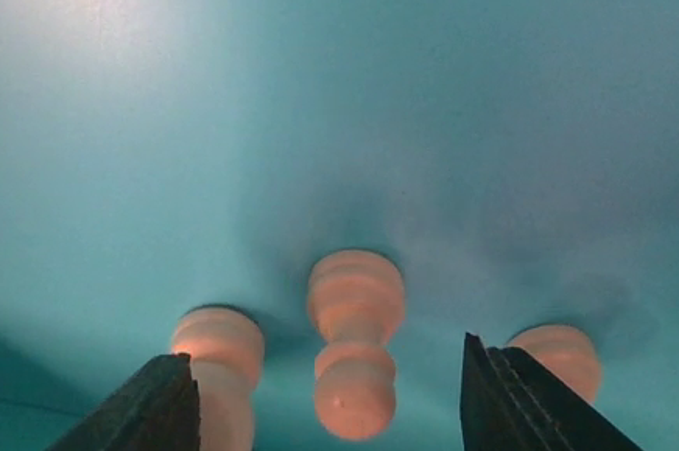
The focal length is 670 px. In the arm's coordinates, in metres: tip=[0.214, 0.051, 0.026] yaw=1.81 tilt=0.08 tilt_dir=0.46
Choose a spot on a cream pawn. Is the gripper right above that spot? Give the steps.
Cream pawn: at (354, 341)
Spot straight below the gripper: (343, 389)
Offset right in the image ≈ 0.003 m
Offset up in the image ≈ 0.007 m
Image right, in the arm's axes = (cos(yaw), sin(yaw)) = (cos(1.81), sin(1.81)) = (-0.237, 0.972)
Image up, in the arm's axes = (-sin(yaw), cos(yaw)) = (-0.972, -0.237)
Move = offset right × image right + offset up × image up = 0.003 × (-0.237, 0.972) + 0.007 × (-0.972, -0.237) = (-0.008, 0.001) m
Goal = tip + move = (0.214, 0.051) + (-0.008, 0.001) = (0.206, 0.052) m
Distance to move = √((-0.008)² + 0.001²) = 0.008 m
Lined up (within 0.02 m)? 0.008 < 0.02, so yes
